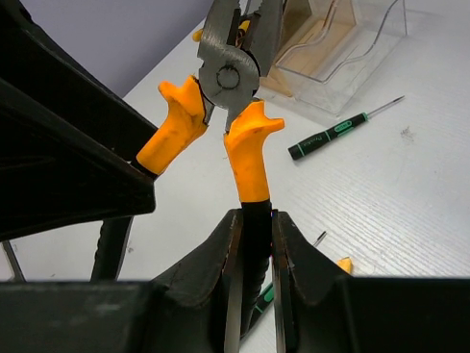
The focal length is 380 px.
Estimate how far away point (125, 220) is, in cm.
14.3
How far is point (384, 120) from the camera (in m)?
0.42
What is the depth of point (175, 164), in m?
0.52
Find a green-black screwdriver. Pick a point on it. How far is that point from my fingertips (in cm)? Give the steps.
Where the fingertips would meet: pixel (257, 219), depth: about 14.9 cm
Green-black screwdriver: pixel (309, 145), depth: about 43.2 cm
Ahead = object depth - fingertip depth = 43.2 - 14.9 = 28.3 cm
Right of the fingertips: about 5.9 cm
Down from the fingertips: about -4.4 cm
Distance = sqrt(ahead^2 + right^2 + down^2) = sqrt(28.3^2 + 5.9^2 + (-4.4)^2) = 29.2 cm
